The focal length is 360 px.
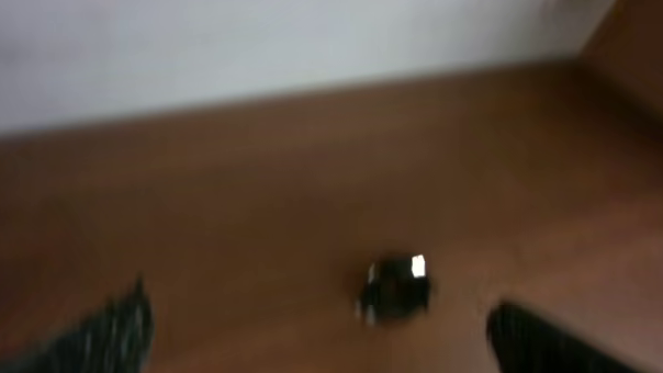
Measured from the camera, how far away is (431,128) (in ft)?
2.226

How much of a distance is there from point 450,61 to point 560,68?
12.40 inches

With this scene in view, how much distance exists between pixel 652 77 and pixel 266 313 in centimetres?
100.5

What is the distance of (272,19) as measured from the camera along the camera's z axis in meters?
0.585

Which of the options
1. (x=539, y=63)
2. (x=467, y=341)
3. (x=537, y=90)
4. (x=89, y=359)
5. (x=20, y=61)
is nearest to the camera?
(x=89, y=359)

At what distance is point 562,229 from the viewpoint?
1.852ft

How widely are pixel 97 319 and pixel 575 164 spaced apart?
0.786 meters

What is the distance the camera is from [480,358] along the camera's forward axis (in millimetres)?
424

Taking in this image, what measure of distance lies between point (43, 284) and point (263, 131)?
0.370 meters

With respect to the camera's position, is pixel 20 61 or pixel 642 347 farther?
pixel 20 61

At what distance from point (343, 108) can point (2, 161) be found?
54.6 centimetres

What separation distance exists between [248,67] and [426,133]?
347 mm

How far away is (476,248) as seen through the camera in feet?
1.709

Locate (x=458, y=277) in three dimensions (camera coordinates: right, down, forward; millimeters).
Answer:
(174, 124, 489)

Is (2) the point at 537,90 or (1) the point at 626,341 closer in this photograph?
(1) the point at 626,341

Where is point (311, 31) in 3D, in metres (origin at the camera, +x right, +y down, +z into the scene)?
(-0.036, -0.274, 0.628)

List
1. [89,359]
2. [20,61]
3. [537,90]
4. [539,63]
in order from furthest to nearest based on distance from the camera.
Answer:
[539,63] > [537,90] > [20,61] > [89,359]

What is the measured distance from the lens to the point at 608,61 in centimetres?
90.8

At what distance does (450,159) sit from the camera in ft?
2.074

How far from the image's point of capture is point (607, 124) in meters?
0.762

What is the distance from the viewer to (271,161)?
22.72 inches

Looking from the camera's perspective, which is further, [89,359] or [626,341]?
[626,341]

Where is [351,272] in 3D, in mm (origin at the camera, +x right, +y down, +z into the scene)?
(27, 114, 472)
